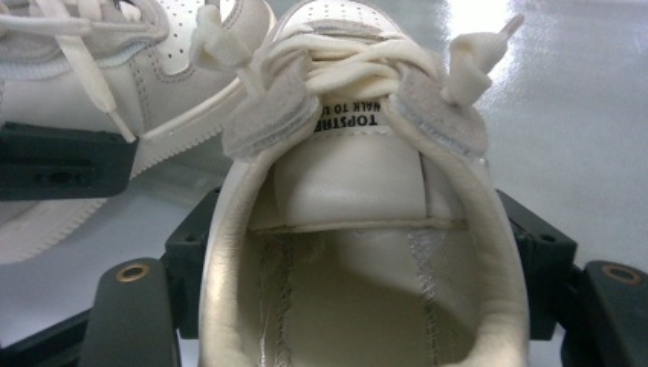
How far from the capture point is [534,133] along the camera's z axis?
180mm

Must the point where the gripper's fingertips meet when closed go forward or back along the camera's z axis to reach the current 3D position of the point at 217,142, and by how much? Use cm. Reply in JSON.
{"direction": "forward", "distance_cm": 8.0}

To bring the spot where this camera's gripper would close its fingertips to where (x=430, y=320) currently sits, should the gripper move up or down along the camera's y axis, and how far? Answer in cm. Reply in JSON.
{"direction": "down", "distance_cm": 2.5}

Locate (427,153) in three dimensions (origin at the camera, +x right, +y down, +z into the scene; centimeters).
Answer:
(2.2, -0.6, 7.0)

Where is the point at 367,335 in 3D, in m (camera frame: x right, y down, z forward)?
(0.010, 0.035, 0.076)

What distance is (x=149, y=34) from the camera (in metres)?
0.139

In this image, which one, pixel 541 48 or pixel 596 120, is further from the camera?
pixel 541 48

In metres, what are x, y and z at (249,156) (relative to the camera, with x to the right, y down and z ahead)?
(-0.015, -0.006, 0.069)

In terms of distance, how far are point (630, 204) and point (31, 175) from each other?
251mm

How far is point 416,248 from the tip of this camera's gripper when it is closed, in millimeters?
38

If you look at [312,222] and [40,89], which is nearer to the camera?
[312,222]

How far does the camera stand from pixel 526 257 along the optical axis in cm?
6.7

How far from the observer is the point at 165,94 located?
148 millimetres

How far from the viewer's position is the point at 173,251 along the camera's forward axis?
68 millimetres

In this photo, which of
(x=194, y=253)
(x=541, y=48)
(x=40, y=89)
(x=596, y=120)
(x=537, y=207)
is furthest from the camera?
(x=541, y=48)

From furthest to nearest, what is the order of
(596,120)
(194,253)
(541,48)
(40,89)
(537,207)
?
1. (541,48)
2. (596,120)
3. (537,207)
4. (40,89)
5. (194,253)

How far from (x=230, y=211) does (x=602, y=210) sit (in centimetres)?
17.3

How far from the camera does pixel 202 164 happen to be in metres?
0.186

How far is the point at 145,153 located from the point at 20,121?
43mm

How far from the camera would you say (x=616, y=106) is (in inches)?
7.35

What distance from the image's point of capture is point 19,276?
158 millimetres

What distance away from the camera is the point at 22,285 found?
6.12 inches

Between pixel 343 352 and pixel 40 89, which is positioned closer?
pixel 343 352

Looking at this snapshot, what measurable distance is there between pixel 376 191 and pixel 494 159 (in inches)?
5.15

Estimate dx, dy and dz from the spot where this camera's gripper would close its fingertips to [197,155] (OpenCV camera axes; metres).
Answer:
(-0.081, -0.023, 0.078)

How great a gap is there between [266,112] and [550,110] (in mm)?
187
